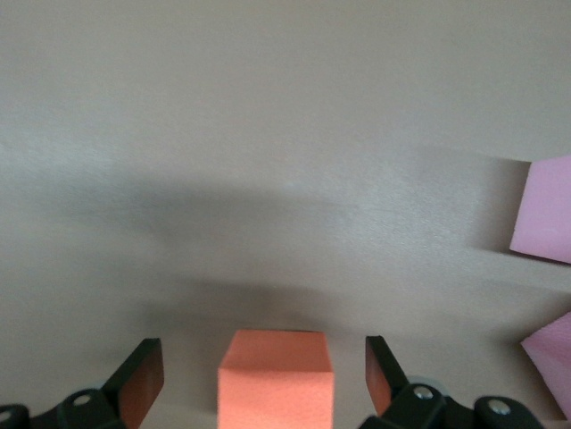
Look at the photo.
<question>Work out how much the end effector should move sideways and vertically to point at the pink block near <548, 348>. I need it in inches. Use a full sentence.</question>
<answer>The planar move that aligns the end effector with the pink block near <548, 348> is 6.9 inches right and 1.1 inches down.</answer>
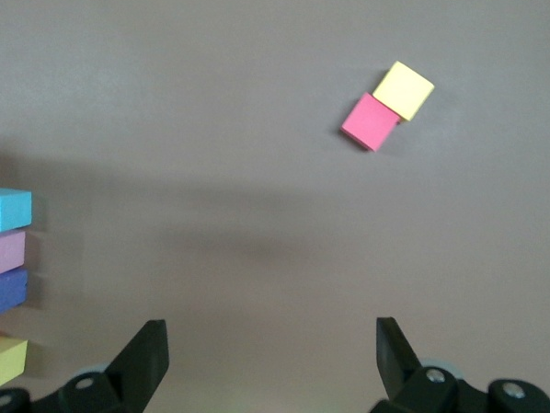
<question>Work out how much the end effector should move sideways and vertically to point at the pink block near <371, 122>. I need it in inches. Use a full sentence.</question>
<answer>The planar move that aligns the end effector with the pink block near <371, 122> is 4.7 inches right and 4.7 inches up.</answer>
